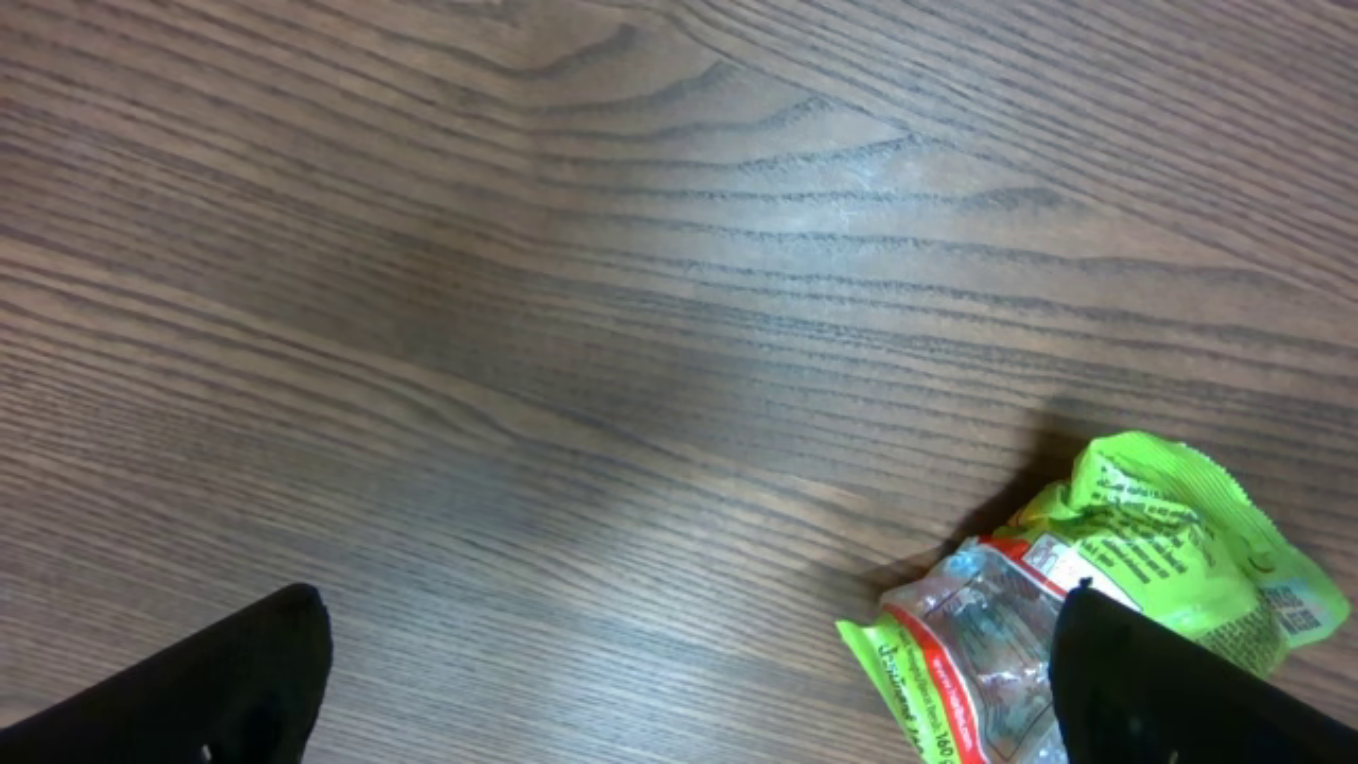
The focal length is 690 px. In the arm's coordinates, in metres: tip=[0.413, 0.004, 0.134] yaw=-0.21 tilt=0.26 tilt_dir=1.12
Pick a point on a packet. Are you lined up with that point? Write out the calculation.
Packet: pixel (1153, 529)
Spot straight below the gripper: (653, 399)
Offset right in the picture ≈ 0.154 m
Offset up in the picture ≈ -0.034 m
Picture right, in the arm's axes = (cos(yaw), sin(yaw)) = (cos(-0.21), sin(-0.21)) = (0.978, -0.208)
Picture up, in the arm's axes = (-sin(yaw), cos(yaw)) = (0.208, 0.978)
Move = offset right * picture right + offset up * picture up = 0.154 * (0.978, -0.208) + (-0.034) * (0.208, 0.978) = (0.144, -0.065) m
Goal = tip + move = (0.413, 0.004) + (0.144, -0.065) = (0.557, -0.061) m
Length of the move = sqrt(0.144^2 + (-0.065)^2) = 0.158 m
Lined up (within 0.02 m)? 0.158 >= 0.02, so no
